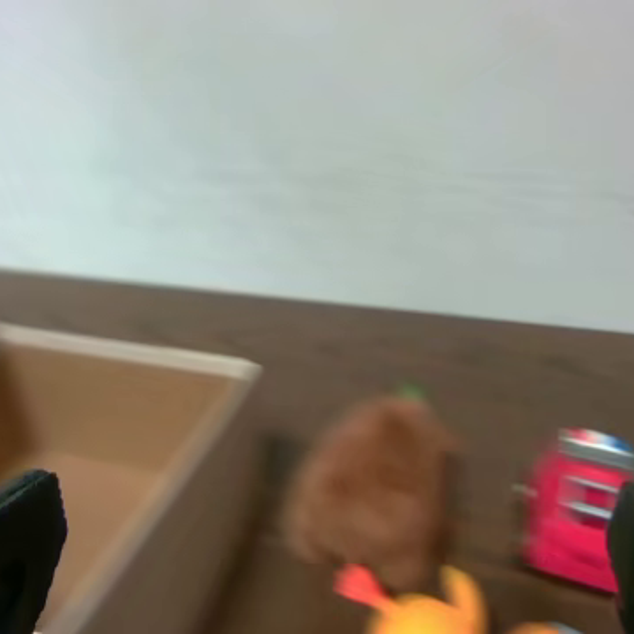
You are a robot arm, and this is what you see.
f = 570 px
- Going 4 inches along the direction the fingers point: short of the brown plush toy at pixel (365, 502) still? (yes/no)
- yes
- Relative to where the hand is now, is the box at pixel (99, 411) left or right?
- Left, I think.
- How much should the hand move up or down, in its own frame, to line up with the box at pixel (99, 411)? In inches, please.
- Move the gripper 6.0 inches down.
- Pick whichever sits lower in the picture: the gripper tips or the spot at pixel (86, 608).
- The spot at pixel (86, 608) is lower in the picture.
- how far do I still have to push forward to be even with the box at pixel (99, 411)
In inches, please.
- Looks like 10.1 inches.
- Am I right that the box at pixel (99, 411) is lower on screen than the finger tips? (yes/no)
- No.
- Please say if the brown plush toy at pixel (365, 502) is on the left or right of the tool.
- Looks like right.
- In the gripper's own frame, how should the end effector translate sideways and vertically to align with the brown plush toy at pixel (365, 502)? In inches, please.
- Move 0.8 inches right and 5.9 inches down.
